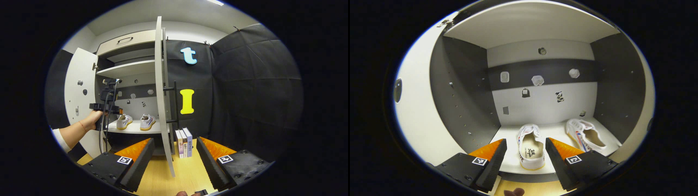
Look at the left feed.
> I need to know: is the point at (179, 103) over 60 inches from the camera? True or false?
False.
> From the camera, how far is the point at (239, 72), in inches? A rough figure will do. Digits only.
25
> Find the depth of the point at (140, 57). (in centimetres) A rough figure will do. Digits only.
66
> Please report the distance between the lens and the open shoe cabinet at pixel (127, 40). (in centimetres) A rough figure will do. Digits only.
38
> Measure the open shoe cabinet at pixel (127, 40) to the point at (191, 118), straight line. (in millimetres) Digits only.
1093
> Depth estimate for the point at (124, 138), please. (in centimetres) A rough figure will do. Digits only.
63
